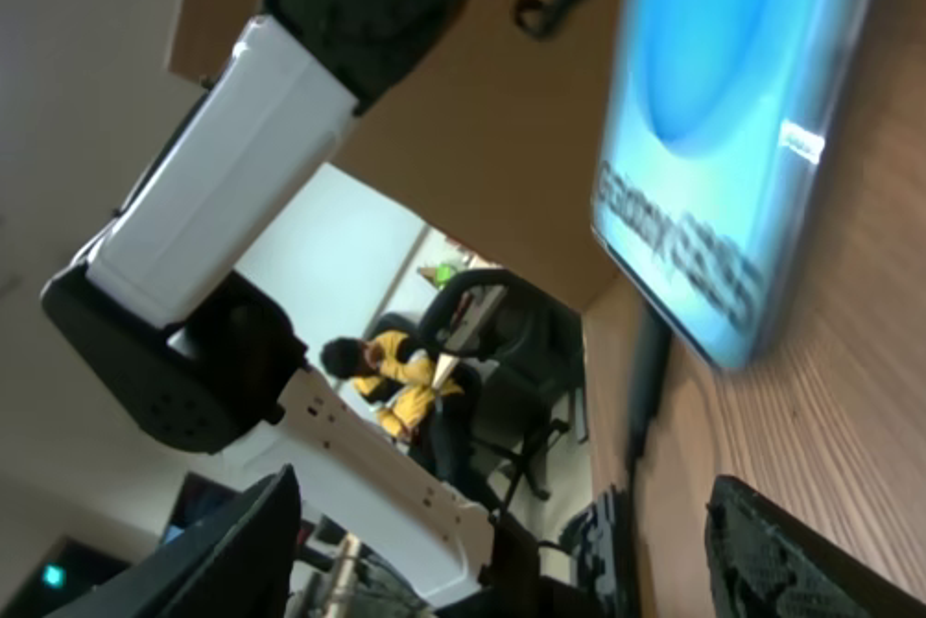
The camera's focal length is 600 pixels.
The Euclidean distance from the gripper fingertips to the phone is 60 mm.
